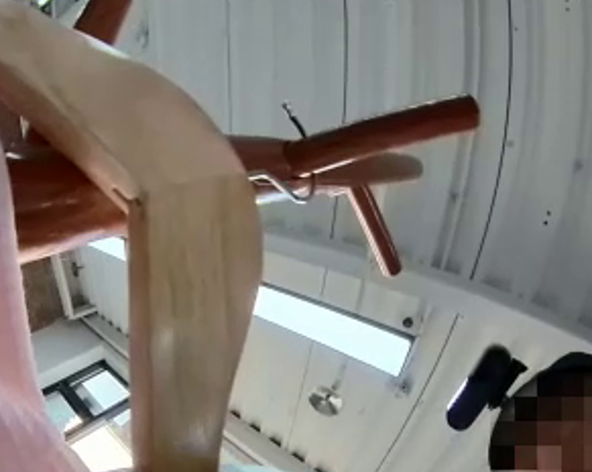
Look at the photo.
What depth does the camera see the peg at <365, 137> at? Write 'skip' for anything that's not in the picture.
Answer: 0.16 m
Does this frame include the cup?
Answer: nope
